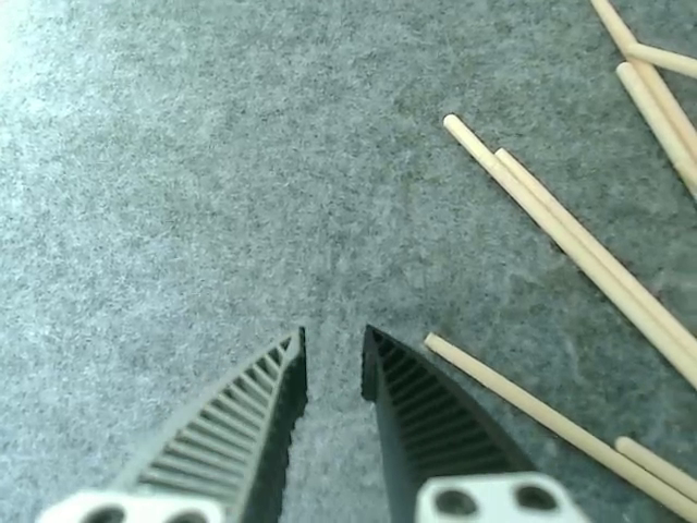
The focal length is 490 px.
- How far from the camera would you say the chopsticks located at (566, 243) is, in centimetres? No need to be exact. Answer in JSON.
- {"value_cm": 17}
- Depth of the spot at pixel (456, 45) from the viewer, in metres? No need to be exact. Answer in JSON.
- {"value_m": 0.20}
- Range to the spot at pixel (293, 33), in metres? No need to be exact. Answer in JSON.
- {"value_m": 0.21}
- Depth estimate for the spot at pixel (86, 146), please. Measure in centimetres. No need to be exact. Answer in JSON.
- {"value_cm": 21}
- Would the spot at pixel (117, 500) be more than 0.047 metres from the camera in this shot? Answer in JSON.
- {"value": true}
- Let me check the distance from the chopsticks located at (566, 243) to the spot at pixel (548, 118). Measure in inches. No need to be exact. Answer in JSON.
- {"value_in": 2}
